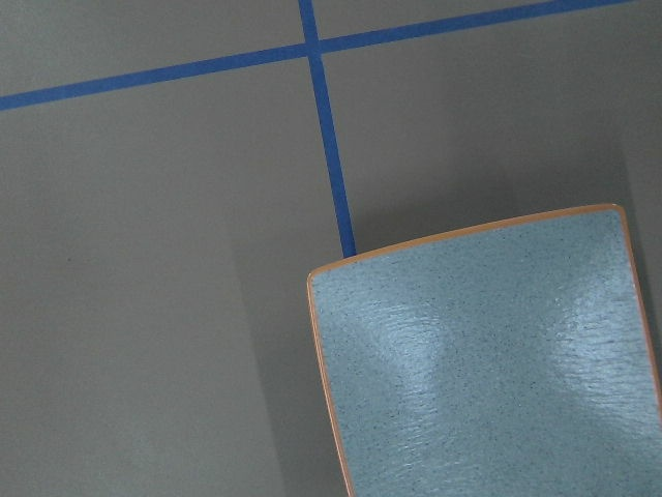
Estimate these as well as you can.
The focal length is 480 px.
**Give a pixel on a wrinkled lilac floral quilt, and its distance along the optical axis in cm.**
This photo doesn't show any wrinkled lilac floral quilt.

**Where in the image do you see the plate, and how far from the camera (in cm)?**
[486, 353], 31 cm

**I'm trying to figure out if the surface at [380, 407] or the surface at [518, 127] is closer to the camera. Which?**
The surface at [380, 407].

